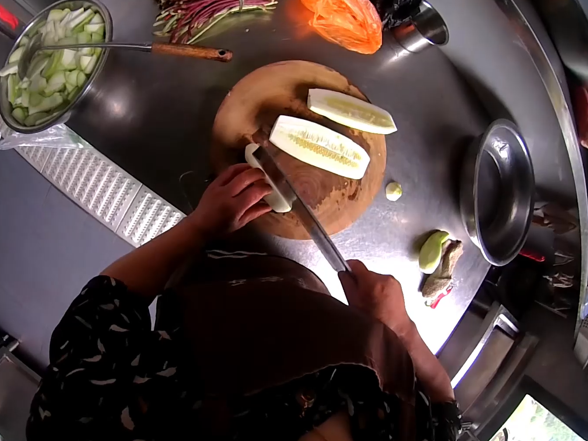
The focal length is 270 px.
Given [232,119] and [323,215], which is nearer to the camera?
[232,119]

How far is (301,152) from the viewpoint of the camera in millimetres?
430

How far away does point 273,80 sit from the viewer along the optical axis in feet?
1.392

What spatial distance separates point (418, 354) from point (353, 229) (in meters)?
0.311

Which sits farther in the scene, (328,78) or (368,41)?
(368,41)

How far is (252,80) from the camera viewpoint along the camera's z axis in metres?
0.415

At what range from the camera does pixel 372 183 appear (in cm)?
51.3

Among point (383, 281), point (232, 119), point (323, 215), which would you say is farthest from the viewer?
point (323, 215)

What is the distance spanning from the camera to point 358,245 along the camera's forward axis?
576mm

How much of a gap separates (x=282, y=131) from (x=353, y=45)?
304 millimetres

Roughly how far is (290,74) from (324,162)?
0.172 metres

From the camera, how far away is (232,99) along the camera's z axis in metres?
0.417

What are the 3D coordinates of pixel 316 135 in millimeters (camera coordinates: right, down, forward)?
(39, -141, 432)

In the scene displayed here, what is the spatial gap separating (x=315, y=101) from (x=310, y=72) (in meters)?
0.069

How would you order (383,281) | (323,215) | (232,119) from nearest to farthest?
(383,281) → (232,119) → (323,215)

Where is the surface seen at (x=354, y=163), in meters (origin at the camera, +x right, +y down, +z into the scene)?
(0.106, -0.099, 0.452)

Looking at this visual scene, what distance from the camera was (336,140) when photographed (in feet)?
1.448

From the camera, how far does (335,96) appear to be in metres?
0.441

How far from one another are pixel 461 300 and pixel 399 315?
1.995 feet

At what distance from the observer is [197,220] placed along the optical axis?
1.260 feet

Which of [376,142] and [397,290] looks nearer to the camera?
[397,290]

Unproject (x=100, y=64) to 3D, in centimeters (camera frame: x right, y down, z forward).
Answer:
(-29.1, -24.9, 28.4)

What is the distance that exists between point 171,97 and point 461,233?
805mm
